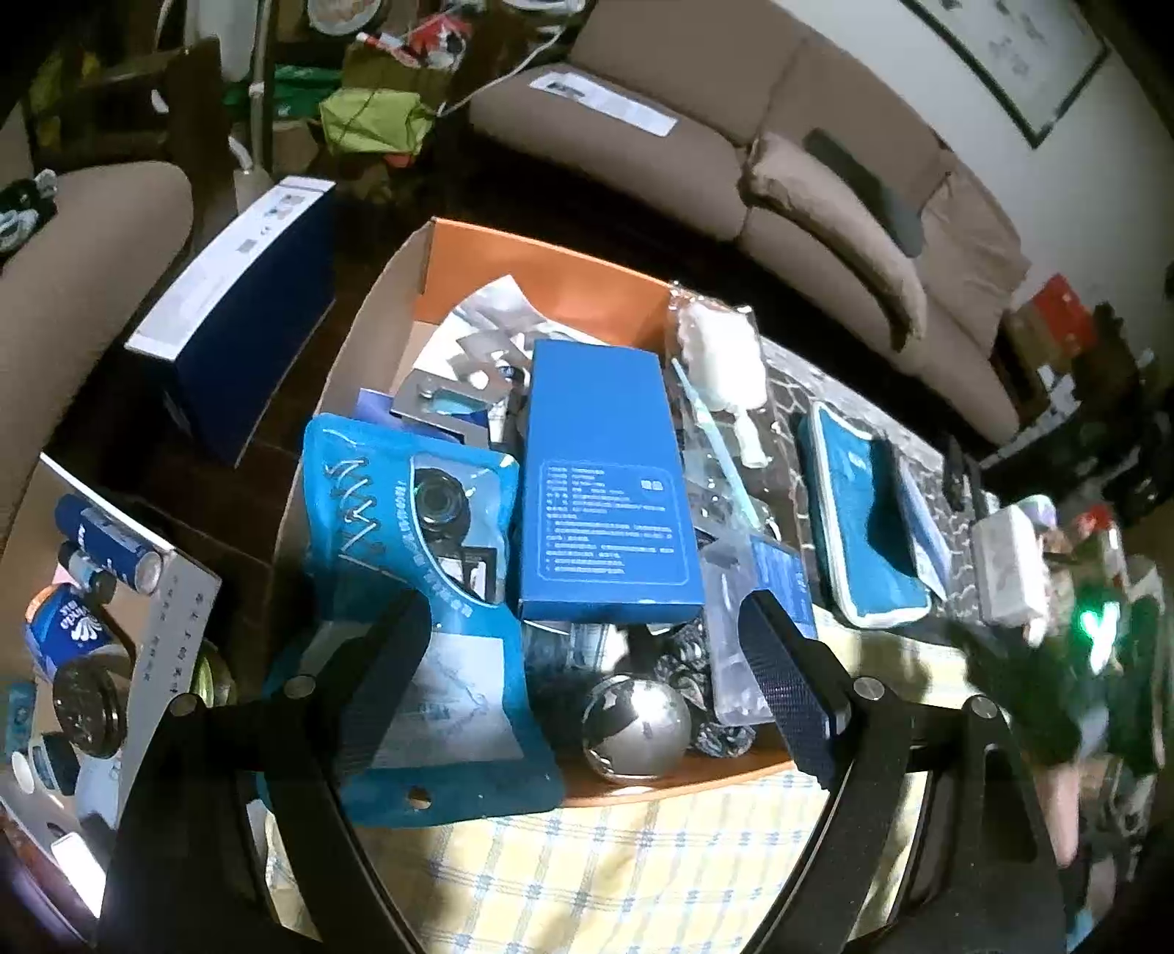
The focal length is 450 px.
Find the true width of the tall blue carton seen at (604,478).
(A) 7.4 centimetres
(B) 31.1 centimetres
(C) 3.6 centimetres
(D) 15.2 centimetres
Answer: A
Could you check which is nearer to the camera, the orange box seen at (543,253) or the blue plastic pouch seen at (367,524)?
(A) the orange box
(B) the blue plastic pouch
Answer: B
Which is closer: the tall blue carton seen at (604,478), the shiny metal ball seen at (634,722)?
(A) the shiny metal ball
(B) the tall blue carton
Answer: A
